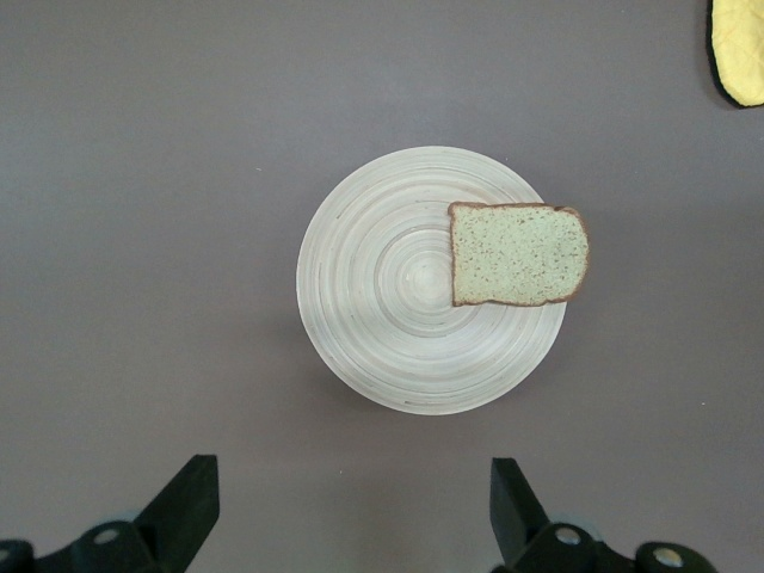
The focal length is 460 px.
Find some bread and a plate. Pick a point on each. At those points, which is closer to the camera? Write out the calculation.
Bread: at (521, 253), depth ~ 48.7 cm
Plate: at (380, 319), depth ~ 54.2 cm
Compare the depths: 48.7 < 54.2
Answer: bread
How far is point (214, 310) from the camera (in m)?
0.551
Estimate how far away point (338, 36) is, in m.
0.496
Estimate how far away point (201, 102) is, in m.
0.510
